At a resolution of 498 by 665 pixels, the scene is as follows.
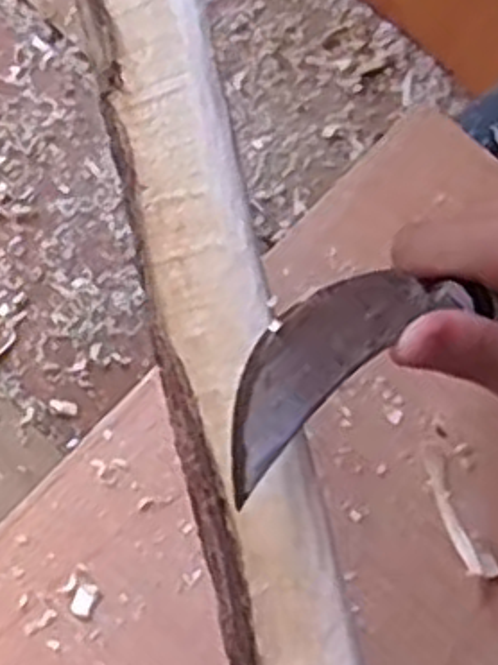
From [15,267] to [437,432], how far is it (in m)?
0.314

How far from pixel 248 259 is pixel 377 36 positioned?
440 mm

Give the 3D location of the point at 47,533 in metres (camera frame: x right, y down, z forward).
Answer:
(-0.074, 0.074, 0.394)

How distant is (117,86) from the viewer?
0.290 metres

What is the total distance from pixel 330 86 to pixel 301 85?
0.058ft

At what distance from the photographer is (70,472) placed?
0.402m

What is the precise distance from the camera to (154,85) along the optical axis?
0.286 meters

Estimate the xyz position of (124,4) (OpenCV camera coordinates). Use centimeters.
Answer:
(-3.4, -8.9, 28.7)

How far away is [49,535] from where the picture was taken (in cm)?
39.4

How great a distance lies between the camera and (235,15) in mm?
674

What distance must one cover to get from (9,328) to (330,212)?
264 millimetres

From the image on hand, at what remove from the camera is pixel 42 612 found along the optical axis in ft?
1.266

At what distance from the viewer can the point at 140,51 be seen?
286 millimetres

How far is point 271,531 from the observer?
0.278 metres

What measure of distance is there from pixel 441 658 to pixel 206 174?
0.207 m

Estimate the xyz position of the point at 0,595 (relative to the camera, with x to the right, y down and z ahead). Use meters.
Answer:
(-0.090, 0.095, 0.386)

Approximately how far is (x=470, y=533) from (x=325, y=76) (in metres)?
0.354

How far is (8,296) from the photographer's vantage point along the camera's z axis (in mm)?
633
